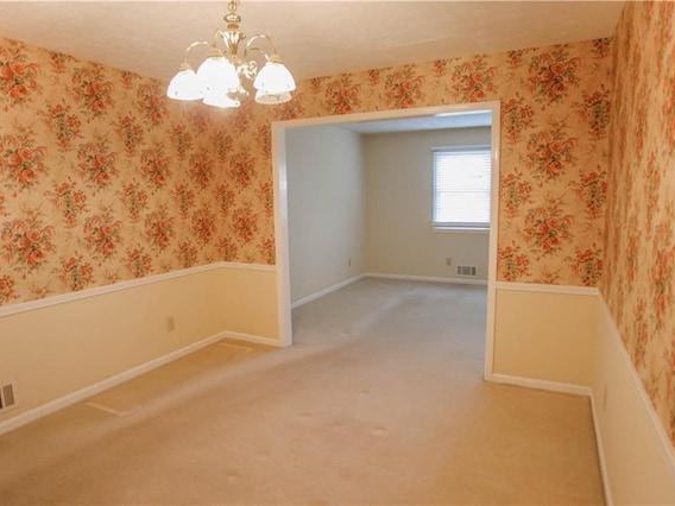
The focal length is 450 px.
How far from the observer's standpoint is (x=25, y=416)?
2854 mm

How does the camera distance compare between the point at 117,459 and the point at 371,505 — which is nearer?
the point at 371,505

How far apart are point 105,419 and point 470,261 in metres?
5.49

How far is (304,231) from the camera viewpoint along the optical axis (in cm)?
601

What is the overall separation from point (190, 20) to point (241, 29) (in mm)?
293

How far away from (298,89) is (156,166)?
1346 mm

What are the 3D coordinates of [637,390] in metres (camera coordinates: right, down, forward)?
(0.99, 0.45, 1.48)

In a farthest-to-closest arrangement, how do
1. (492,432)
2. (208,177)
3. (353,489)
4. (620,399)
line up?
(208,177) → (492,432) → (353,489) → (620,399)

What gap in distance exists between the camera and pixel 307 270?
608cm

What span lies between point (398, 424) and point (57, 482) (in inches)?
73.2

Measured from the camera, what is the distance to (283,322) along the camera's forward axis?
4.21 m

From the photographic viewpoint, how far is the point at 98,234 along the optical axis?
129 inches

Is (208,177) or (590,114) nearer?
(590,114)

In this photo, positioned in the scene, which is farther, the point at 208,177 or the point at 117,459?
the point at 208,177

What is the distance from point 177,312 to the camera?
13.0 ft

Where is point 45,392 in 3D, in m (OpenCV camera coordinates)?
(-1.92, 0.92, 2.98)

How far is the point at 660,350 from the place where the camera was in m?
1.25

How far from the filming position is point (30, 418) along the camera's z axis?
2875 mm

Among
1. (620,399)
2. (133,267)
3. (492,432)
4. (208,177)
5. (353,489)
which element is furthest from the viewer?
(208,177)

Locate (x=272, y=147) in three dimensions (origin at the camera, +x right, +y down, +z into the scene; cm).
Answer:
(-58, -94, 401)

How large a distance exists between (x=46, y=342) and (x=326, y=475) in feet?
6.71

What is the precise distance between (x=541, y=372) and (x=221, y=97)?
2844 mm

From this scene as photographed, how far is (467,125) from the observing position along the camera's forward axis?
659cm
